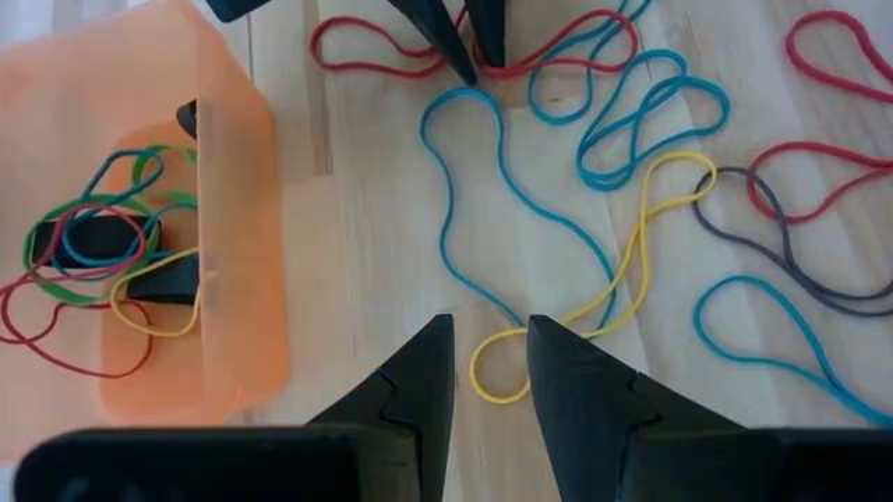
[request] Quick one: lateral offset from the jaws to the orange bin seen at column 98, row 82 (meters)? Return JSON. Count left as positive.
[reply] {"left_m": 0.19}
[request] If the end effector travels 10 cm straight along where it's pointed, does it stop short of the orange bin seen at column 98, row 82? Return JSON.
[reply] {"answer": true}
